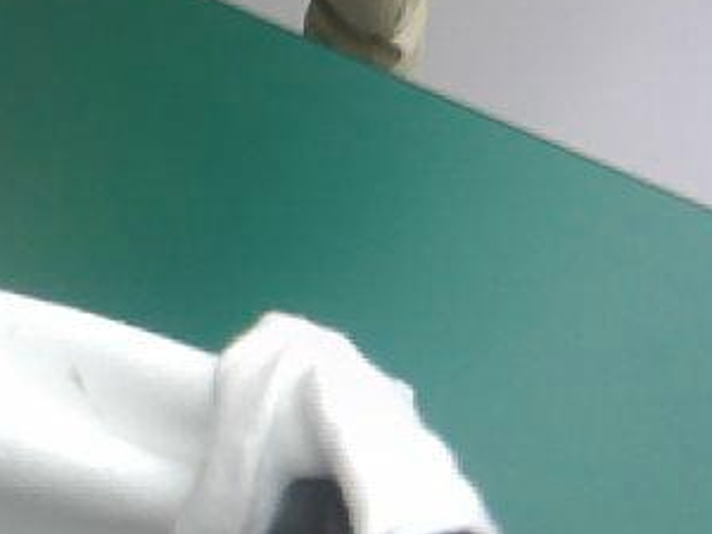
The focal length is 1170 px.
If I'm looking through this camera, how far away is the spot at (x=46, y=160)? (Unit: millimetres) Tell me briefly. Measured from the camera, the spot at (x=46, y=160) is 626 millimetres away.
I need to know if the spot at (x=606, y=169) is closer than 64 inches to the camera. yep
